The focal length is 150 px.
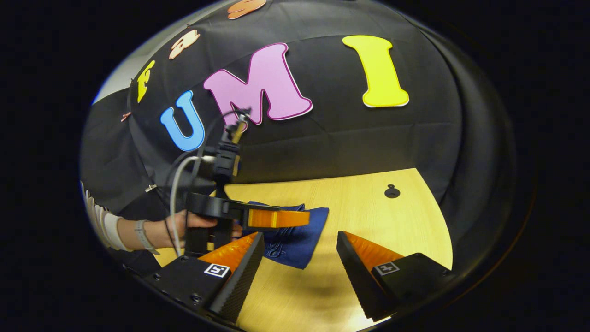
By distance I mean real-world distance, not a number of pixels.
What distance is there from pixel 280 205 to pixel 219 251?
46.6cm

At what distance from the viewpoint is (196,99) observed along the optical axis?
46.4cm

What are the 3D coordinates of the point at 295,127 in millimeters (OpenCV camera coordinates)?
(-2, -159, 465)

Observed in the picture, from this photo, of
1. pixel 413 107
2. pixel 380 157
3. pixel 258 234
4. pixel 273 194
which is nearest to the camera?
pixel 258 234

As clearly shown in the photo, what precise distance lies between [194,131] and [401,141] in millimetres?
865

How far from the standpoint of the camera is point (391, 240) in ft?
0.871

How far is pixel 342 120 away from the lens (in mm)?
407

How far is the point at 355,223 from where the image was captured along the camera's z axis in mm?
362

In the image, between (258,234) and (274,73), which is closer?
(258,234)

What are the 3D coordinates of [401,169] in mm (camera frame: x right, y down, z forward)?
(411, -1, 467)

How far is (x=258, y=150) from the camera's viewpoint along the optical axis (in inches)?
22.71

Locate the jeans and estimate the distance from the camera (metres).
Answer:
(297,244), 0.337 metres

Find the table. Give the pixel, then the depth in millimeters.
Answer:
(368, 216), 364 millimeters

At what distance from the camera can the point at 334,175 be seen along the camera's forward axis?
57.8 cm

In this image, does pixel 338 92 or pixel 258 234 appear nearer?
pixel 258 234

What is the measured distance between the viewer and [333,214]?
0.426m

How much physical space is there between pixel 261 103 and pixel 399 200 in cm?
56.2

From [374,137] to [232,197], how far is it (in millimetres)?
729

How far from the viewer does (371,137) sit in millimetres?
420
